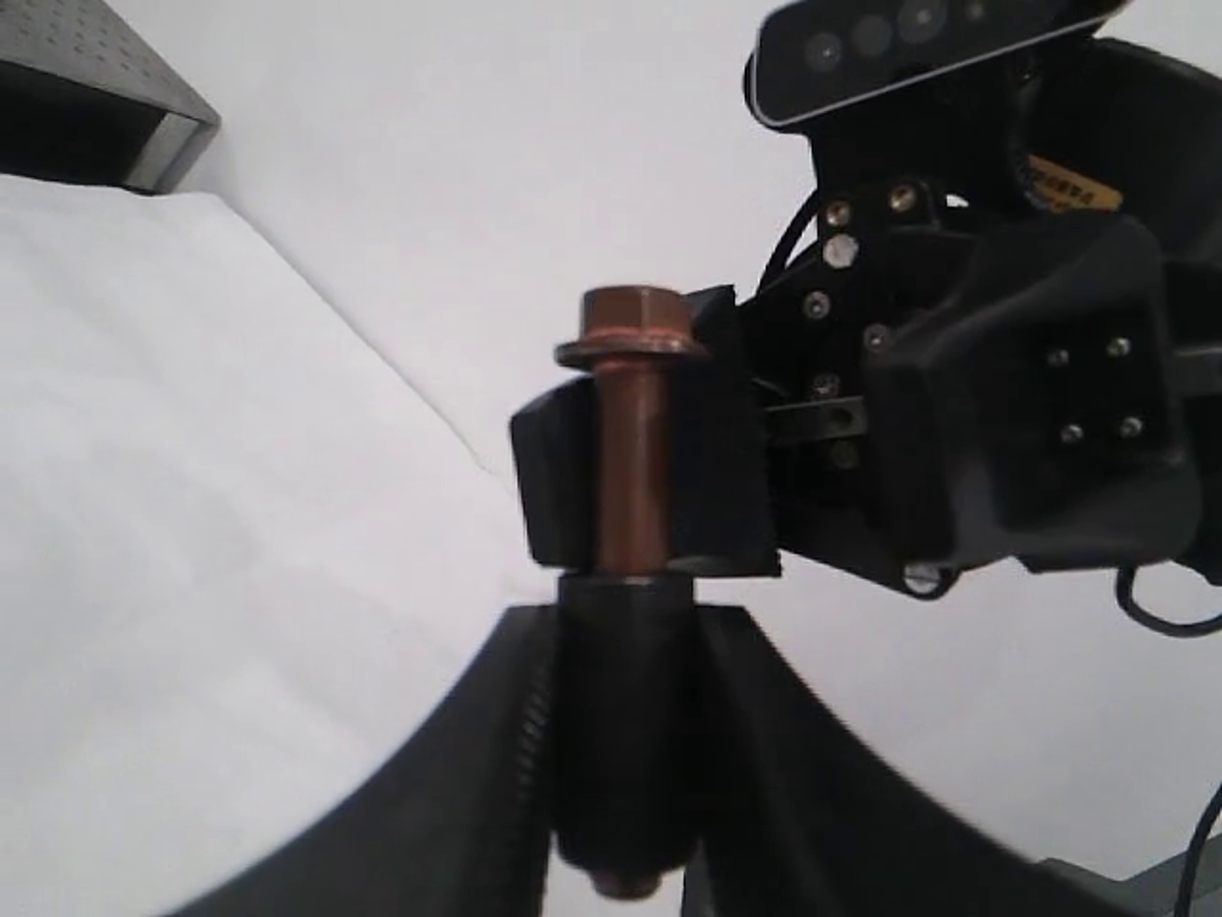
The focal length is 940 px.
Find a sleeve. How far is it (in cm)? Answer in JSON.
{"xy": [621, 736], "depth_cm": 10.1}
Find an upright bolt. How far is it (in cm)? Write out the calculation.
Pixel: (625, 438)
Edges: (596, 573), (642, 286)
Size in the image = √((642 − 596)² + (573 − 286)²) = 291 px
Real size ≈ 3.6 cm
Depth = focal length × real size ÷ size in the image = 940 × 3.6 ÷ 291 = 11.6 cm
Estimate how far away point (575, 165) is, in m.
0.741
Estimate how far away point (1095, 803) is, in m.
0.732
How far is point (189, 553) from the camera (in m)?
0.460
